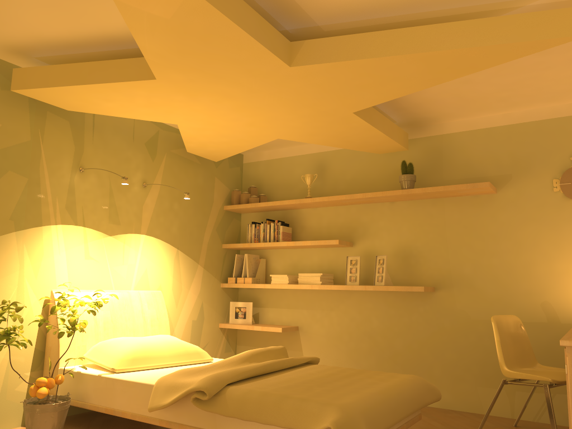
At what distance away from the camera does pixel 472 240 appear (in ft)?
13.4

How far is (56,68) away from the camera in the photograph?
3.13 m

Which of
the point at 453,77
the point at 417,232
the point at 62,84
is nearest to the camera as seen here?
the point at 453,77

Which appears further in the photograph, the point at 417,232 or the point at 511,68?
the point at 417,232

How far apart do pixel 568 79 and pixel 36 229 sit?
3.82 meters

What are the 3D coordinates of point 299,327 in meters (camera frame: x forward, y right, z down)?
(4.83, 0.13, 1.10)

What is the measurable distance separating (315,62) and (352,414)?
1796mm

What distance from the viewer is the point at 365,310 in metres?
4.49

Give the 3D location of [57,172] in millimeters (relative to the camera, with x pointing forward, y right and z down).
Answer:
(3587, -1652, -301)

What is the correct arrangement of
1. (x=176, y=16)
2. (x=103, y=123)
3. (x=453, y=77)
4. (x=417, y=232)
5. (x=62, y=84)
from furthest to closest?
(x=417, y=232) → (x=103, y=123) → (x=62, y=84) → (x=453, y=77) → (x=176, y=16)

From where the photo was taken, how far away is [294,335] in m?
4.84

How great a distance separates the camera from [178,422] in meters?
2.66

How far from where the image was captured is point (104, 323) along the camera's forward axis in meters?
3.65

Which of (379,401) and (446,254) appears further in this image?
(446,254)

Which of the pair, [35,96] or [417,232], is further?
[417,232]

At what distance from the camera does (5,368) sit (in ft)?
10.5

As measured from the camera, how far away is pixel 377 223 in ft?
14.9

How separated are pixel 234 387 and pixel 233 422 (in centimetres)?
17

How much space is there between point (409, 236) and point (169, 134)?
7.73 feet

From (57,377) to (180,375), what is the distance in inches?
31.1

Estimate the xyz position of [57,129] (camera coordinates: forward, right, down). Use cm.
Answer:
(361, -166, -62)

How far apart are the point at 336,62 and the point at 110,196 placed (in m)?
2.21

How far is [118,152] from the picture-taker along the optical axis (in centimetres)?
406
